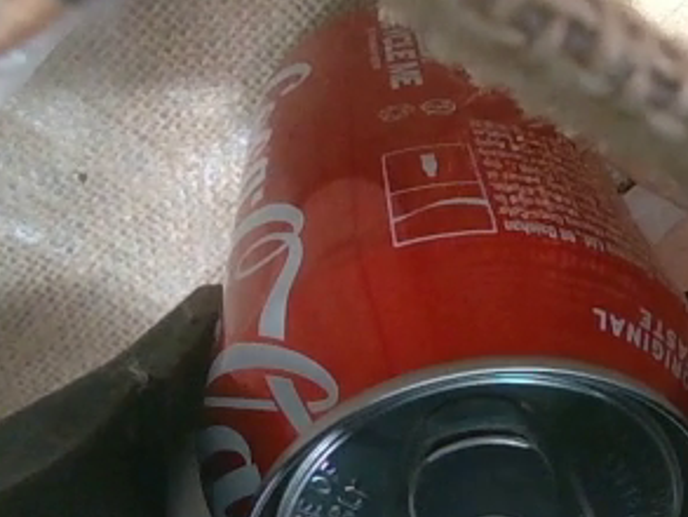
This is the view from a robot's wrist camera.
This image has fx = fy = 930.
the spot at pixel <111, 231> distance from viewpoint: 0.208 m
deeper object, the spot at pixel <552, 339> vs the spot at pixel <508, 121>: the spot at pixel <508, 121>
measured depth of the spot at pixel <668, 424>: 0.098 m
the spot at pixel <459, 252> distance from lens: 0.105 m
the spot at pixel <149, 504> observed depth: 0.097 m
